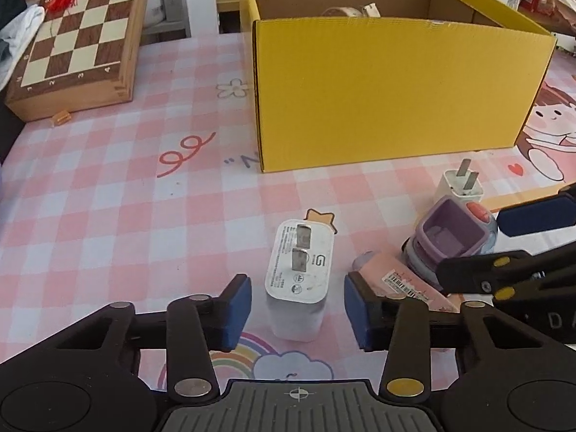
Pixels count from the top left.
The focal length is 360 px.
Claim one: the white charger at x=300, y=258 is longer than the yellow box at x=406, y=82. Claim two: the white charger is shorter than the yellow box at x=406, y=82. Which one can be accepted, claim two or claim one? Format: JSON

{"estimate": "claim two"}

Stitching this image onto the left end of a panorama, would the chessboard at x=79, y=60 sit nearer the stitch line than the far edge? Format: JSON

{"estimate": "no"}

